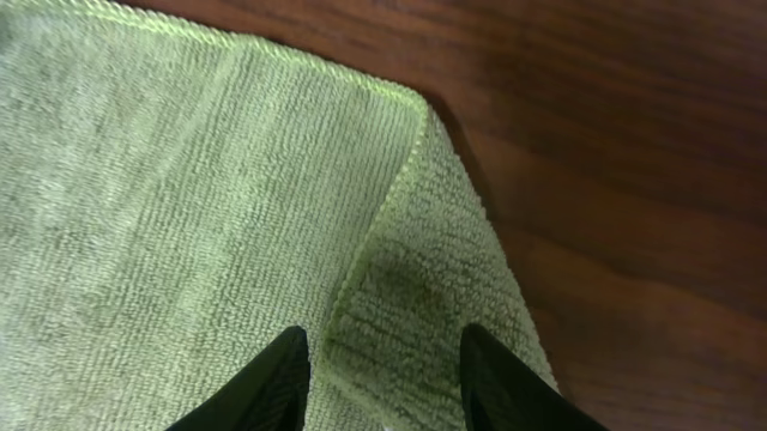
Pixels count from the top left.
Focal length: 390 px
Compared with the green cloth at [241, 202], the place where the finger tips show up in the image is lower.
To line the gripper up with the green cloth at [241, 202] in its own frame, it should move 4.1 centimeters left and 2.6 centimeters up.
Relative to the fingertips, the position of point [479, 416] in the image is lower.
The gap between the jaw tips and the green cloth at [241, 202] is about 6.0 centimeters.
